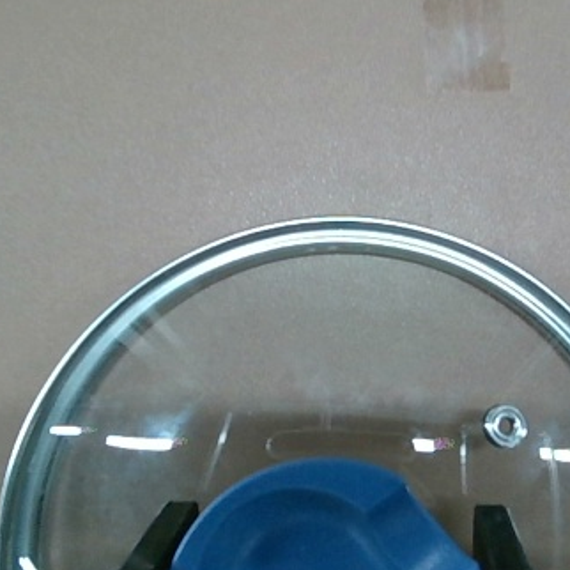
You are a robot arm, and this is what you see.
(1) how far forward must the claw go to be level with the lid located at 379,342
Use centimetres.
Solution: 2.2 centimetres
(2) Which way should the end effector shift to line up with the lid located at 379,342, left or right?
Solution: right
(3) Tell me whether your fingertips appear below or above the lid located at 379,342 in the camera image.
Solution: below
